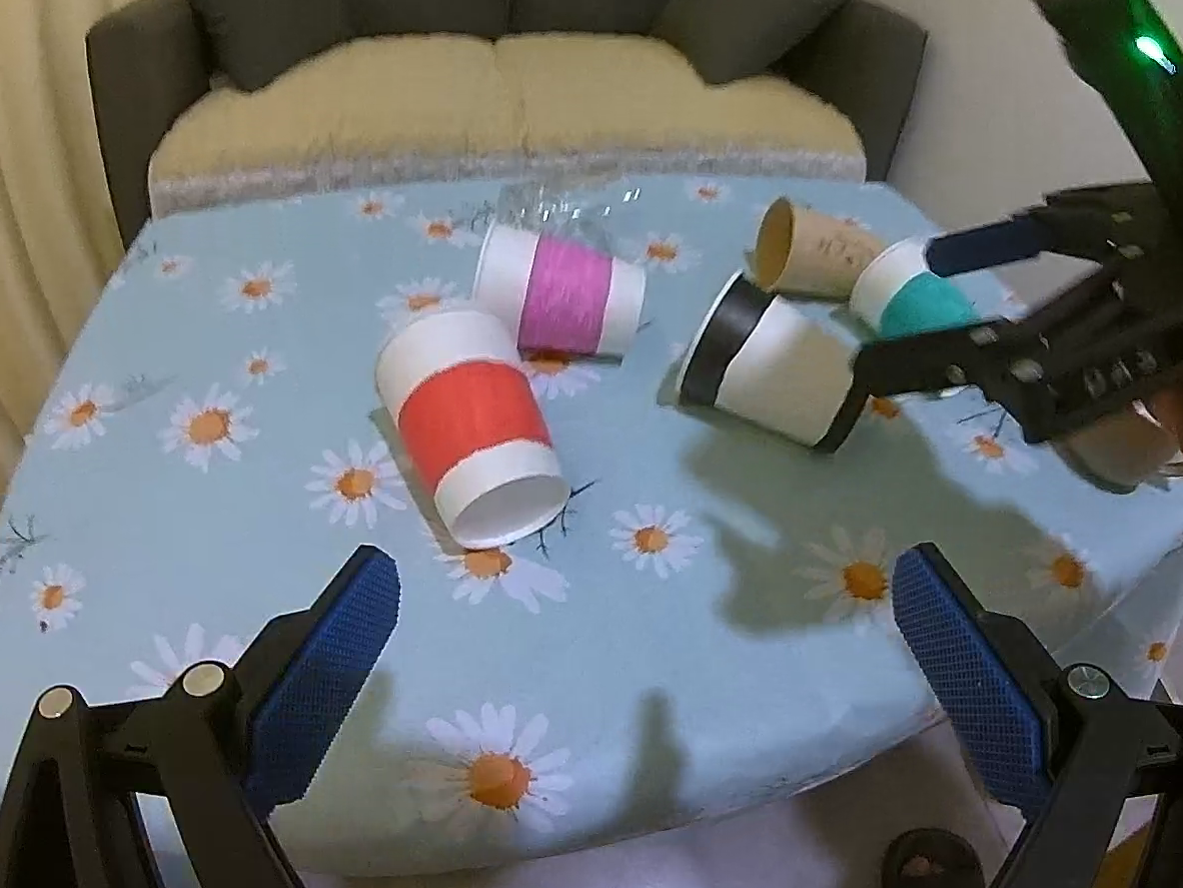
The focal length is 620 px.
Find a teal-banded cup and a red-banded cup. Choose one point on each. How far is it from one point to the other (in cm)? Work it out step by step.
Teal-banded cup: at (913, 301), depth ≈ 36.9 cm
Red-banded cup: at (472, 426), depth ≈ 23.3 cm
Difference in the image plane ≈ 24.7 cm
Depth difference = 36.9 − 23.3 = 13.6 cm
Total distance = √(difference in the image plane² + depth difference²) = √(24.7² + 13.6²) = 28.2 cm
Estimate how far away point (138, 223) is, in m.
0.653
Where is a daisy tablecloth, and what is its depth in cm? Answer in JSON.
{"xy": [267, 582], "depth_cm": 22.1}
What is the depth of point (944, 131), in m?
0.896
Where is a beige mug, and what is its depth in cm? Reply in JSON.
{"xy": [1123, 452], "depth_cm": 30.8}
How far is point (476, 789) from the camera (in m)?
0.177
